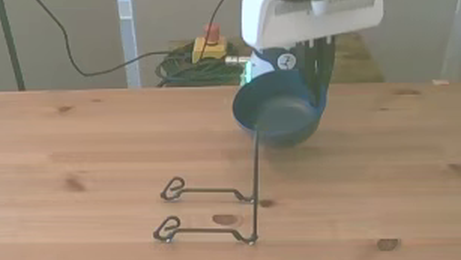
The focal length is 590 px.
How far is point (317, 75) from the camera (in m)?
0.78
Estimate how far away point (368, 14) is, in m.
0.77
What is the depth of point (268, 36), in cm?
71.6
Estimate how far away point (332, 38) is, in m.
0.77
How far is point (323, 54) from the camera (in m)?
0.77
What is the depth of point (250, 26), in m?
0.72
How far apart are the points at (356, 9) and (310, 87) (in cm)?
11.6
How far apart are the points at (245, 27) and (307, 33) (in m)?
0.08
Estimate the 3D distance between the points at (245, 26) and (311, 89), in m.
0.13
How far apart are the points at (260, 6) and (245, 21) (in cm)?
3.8
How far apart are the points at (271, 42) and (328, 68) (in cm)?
10.4
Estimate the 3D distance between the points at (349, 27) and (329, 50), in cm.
3.8
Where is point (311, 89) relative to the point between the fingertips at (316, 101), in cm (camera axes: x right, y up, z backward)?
-0.9, 1.5, 1.6
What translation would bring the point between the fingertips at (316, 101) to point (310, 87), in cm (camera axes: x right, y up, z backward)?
-1.1, 1.7, 1.4
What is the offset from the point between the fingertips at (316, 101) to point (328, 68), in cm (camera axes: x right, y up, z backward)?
1.1, 4.2, 2.4
